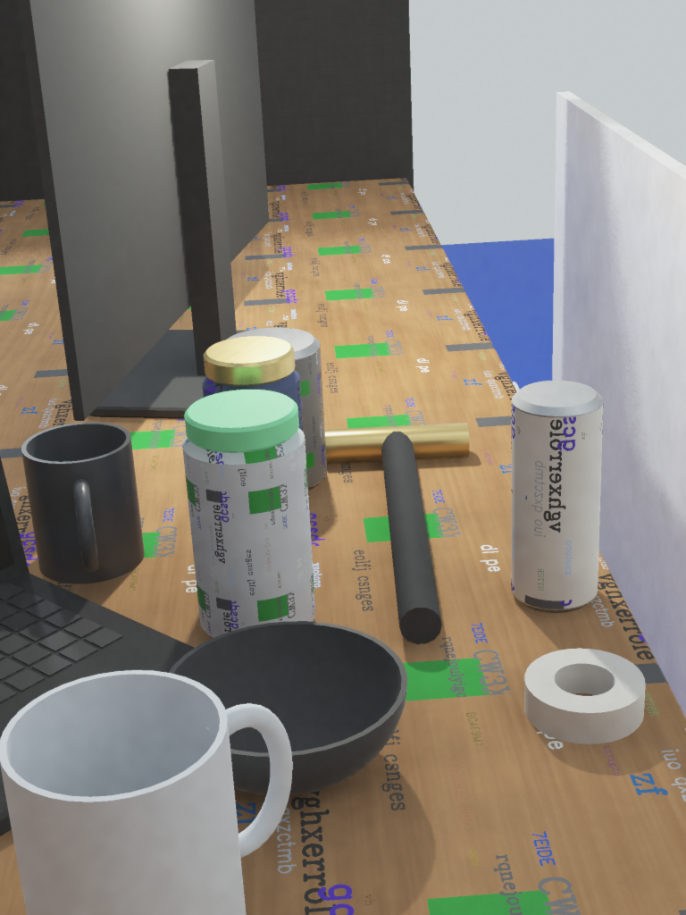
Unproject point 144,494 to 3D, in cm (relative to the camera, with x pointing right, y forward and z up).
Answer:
(-14.9, 101.2, -2.8)

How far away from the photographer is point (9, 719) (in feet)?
2.361

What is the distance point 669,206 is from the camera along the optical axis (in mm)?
1486

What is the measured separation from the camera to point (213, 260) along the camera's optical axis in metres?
1.179

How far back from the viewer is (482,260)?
507.3cm

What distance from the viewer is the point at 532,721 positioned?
0.712 metres

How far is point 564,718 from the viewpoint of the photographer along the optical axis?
2.276ft

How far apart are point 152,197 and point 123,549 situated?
0.338 m

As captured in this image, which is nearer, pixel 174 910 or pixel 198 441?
pixel 174 910

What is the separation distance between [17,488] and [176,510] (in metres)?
0.139

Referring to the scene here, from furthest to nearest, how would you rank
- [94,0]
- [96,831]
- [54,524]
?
[94,0], [54,524], [96,831]

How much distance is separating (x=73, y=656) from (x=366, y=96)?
4.596 ft

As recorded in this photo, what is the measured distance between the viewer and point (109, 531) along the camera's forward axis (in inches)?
34.50

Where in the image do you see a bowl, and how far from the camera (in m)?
(306,695), 0.728 m

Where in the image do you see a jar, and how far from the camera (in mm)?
(248,510), 757 mm

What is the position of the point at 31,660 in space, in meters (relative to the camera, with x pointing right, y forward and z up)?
(-0.178, 0.773, -0.116)

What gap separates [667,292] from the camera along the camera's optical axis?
1.515m

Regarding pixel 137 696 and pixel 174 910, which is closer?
pixel 174 910

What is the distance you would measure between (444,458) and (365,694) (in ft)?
1.192
